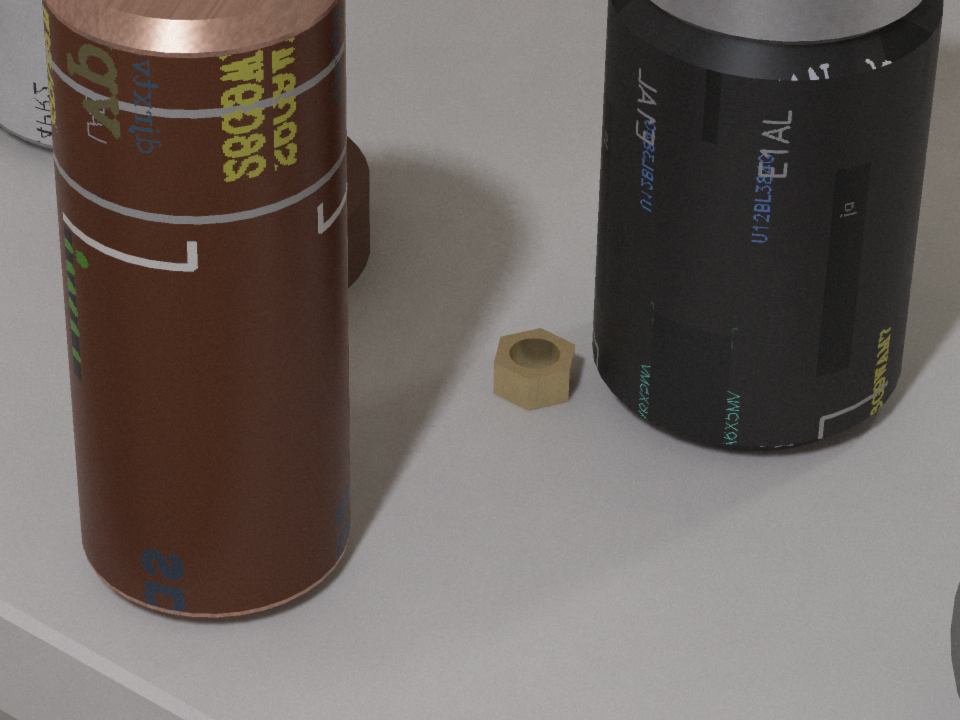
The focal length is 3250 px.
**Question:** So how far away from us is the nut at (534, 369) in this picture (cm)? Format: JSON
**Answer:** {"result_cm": 68}

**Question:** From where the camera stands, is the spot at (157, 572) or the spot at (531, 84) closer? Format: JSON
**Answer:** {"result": "spot at (157, 572)"}

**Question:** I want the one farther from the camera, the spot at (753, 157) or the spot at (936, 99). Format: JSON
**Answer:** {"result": "spot at (936, 99)"}

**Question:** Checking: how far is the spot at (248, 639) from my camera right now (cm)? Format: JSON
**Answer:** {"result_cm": 62}

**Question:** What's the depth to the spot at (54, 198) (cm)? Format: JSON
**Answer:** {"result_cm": 74}

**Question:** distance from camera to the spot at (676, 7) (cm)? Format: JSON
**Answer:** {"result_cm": 62}

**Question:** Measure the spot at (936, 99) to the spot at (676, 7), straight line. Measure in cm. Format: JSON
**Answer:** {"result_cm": 18}

